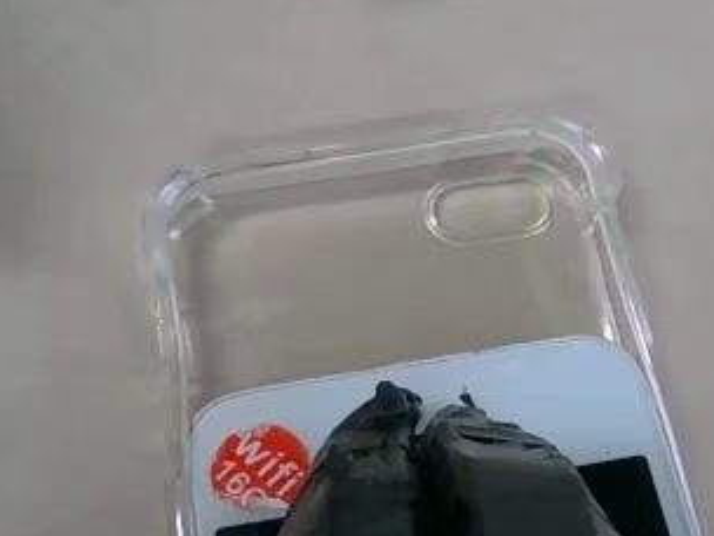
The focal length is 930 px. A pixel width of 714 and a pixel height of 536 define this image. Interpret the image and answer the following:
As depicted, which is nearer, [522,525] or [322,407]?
[522,525]

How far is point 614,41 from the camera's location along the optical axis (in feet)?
0.426

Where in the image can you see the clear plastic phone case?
(369,240)

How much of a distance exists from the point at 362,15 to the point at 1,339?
0.064 meters

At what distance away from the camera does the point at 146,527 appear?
0.104m

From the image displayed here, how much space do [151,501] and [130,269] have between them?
0.029m

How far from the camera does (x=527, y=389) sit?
4.13 inches

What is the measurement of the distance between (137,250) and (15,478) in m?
0.032

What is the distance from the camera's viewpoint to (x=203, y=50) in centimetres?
12.7

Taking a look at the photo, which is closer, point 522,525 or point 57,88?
point 522,525

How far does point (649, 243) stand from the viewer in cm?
11.9

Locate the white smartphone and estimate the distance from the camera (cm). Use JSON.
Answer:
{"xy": [571, 426], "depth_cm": 10.3}

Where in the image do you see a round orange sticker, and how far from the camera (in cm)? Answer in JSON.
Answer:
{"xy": [250, 466], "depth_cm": 10.2}

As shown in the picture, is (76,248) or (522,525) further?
(76,248)

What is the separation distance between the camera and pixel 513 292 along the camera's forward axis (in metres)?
0.117

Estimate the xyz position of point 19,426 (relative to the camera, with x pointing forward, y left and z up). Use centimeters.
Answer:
(10.6, 4.0, -1.9)

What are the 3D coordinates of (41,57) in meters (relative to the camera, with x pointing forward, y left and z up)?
(0.123, 0.042, 0.027)

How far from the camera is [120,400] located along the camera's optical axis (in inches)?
4.31

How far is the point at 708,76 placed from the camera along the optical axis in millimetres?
128

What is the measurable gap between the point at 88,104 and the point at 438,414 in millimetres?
62
